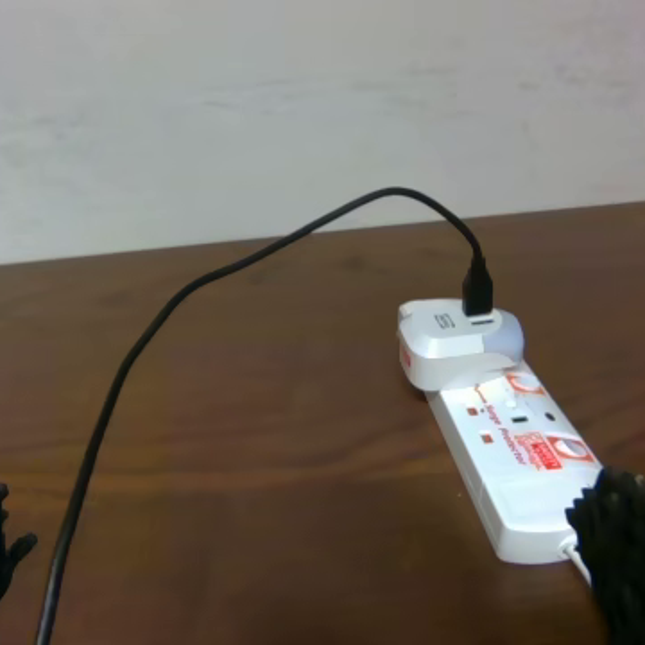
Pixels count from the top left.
Query: sideways offset the socket near x=522, y=450 vs gripper
Give it in centimeters.
Result: Right by 12.4 centimeters.
Query: How distant is the white adapter near x=455, y=341 from the gripper fingertips in centimeters?
Result: About 26.0 centimeters.
Query: How far ahead, along the approach direction, is the socket near x=522, y=450 from the gripper fingers in centimeters?
Result: About 17.2 centimeters.
